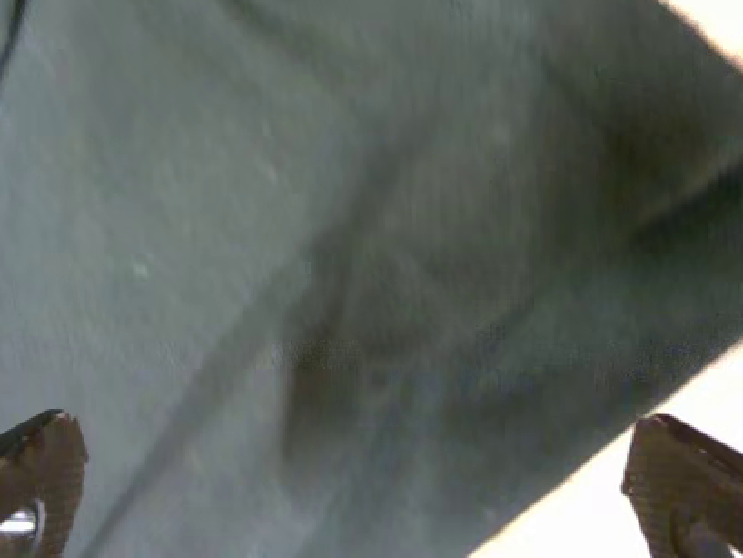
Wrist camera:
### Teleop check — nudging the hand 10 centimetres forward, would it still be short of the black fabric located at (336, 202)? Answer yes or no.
no

